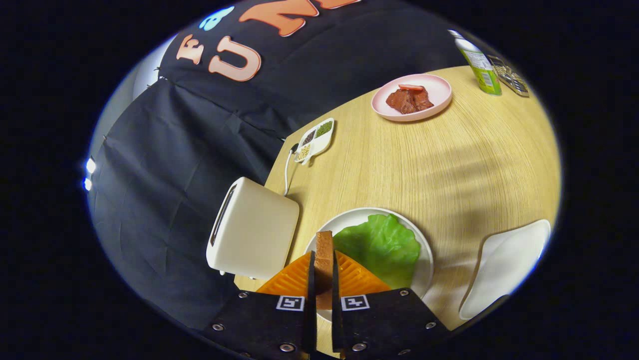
Input: what depth is the desk at (424, 160) at
Output: I'd say 21.4 centimetres.
Input: Between the spot at (239, 131) and the spot at (349, 193), which is nearer the lens?
Output: The spot at (349, 193), I think.
Input: depth of the spot at (201, 277) relative to the spot at (396, 262), how much more
Output: by 47.1 centimetres
Input: For this image, determine the depth of the spot at (215, 291).
Output: Roughly 63.8 centimetres.
Input: The spot at (408, 251) — depth?
Output: Its depth is about 14.4 centimetres.
Input: What's the as-the-crow-flies distance from the desk at (424, 160) to the spot at (374, 106)?
Output: About 20.8 centimetres, straight-line.
